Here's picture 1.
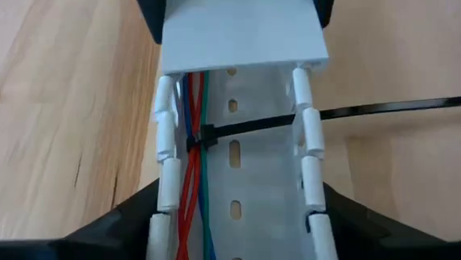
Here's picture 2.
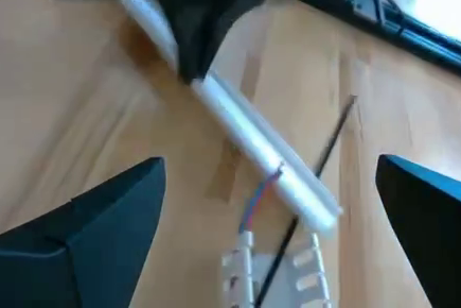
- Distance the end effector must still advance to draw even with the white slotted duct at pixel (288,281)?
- 8.2 centimeters
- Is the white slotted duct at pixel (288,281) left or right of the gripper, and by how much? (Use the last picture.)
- right: 1.6 centimeters
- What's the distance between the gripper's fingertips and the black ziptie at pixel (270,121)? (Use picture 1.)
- 3.4 centimeters
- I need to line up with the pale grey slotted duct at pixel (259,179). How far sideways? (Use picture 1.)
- right: 1.2 centimeters
